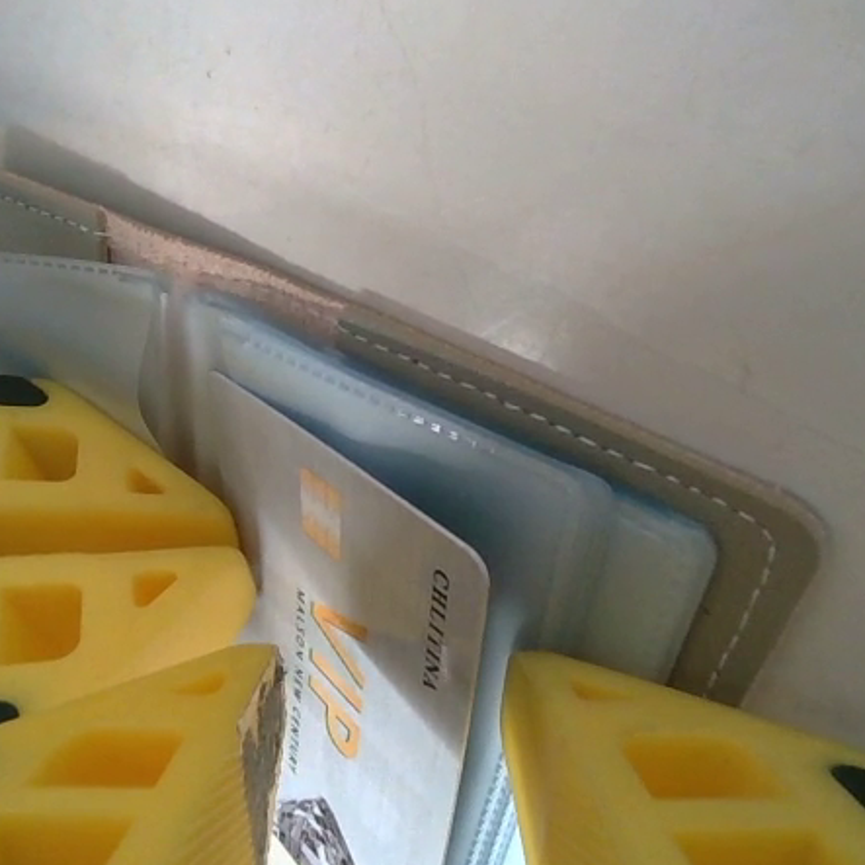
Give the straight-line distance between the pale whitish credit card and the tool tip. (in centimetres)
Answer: 1 cm
